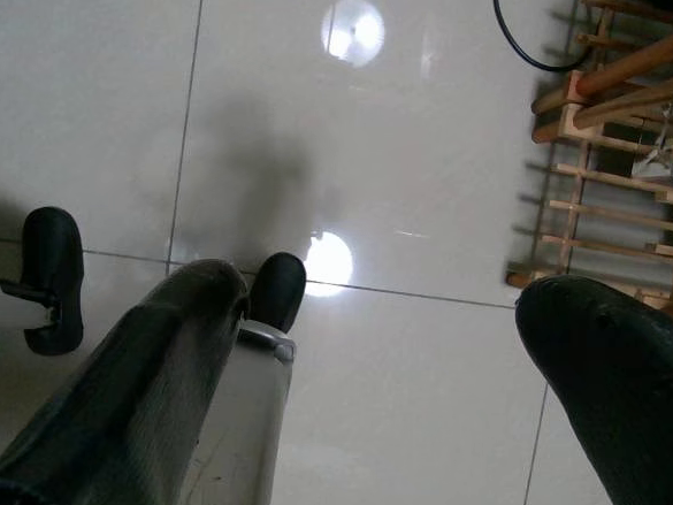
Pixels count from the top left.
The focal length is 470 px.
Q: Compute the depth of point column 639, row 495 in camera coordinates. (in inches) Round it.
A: It's about 3 inches away.
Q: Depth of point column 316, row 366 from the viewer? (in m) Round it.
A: It's about 0.68 meters away.
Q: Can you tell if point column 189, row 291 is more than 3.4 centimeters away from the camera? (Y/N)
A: Y
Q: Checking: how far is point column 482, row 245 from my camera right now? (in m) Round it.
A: Close to 0.69 meters.
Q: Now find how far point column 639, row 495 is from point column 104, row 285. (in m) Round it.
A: Looks like 0.69 meters.
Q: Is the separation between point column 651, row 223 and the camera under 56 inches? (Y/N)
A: Y
